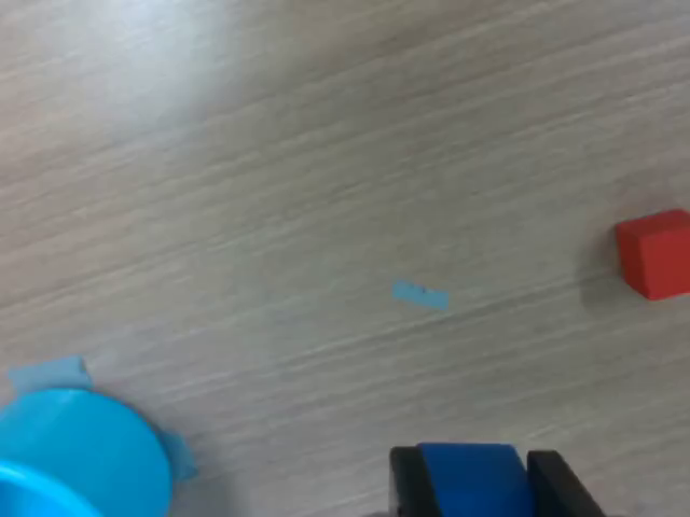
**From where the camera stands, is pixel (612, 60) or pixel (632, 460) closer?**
pixel (612, 60)

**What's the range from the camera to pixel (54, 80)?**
9.8 inches

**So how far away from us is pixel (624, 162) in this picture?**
9.9 inches

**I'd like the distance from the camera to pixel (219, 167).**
10.0 inches

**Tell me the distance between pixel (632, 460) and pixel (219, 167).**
8.4 inches

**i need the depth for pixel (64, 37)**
9.6 inches

